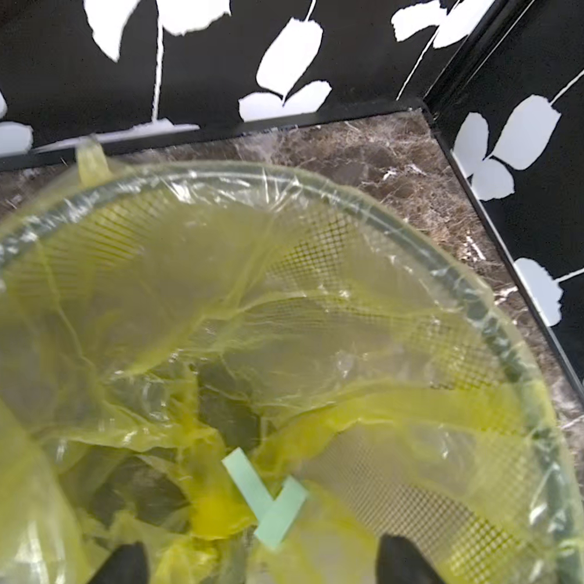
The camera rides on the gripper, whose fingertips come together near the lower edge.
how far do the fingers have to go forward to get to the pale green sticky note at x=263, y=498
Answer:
Still 6.8 inches.
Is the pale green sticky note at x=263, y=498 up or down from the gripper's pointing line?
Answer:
You'd move down.
